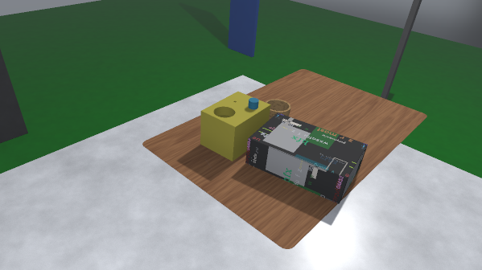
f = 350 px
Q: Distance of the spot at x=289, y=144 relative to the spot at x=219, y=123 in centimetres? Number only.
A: 11.5
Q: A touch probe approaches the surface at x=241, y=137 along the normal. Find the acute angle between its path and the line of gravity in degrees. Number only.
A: 90
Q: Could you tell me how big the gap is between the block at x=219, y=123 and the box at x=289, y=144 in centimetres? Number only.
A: 1.0
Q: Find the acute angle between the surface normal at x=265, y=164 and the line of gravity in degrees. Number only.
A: 90
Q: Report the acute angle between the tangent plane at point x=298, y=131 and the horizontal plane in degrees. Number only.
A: 0
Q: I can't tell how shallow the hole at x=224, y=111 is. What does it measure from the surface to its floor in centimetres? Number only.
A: 1.6
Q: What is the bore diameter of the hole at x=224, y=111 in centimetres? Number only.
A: 3.6
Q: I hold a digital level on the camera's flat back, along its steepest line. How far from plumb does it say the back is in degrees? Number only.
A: 34
